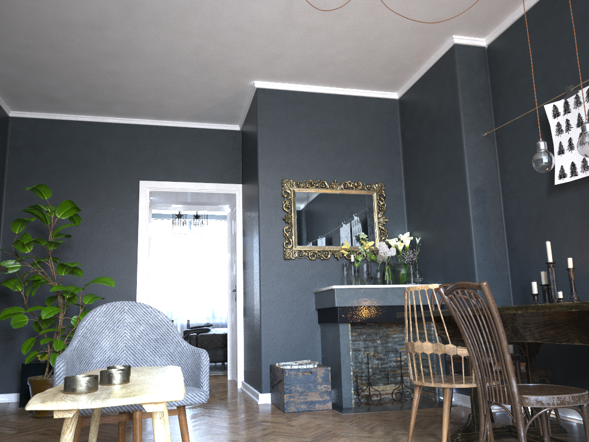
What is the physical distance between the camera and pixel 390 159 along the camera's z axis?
5182 millimetres

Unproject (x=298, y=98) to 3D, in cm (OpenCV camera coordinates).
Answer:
(4, -130, 507)

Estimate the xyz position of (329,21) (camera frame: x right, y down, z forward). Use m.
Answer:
(0.27, -1.63, 4.00)

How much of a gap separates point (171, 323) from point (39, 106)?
3977 millimetres

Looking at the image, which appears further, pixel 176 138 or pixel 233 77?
pixel 176 138

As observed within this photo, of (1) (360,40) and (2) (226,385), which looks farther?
(2) (226,385)

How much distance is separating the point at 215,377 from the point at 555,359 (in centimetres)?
438

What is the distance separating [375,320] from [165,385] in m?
3.21

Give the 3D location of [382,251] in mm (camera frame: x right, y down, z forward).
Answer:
(784, 202, 4558)

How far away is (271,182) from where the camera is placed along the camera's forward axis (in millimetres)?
4842

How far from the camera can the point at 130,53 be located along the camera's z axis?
14.4 feet

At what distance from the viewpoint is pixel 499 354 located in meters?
1.88

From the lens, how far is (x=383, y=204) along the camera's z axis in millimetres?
5074

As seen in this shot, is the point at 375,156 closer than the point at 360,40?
No

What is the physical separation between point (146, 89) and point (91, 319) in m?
3.30

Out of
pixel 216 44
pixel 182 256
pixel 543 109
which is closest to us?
pixel 543 109

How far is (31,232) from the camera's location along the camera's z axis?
17.5 feet

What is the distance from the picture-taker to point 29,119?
5521mm

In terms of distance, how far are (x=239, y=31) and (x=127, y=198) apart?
2.40m

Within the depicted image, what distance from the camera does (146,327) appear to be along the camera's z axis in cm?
249

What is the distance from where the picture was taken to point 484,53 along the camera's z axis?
14.2 ft

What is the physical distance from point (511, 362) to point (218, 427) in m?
2.25

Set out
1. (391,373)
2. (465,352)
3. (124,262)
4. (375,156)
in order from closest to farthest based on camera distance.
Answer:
(465,352) < (391,373) < (375,156) < (124,262)
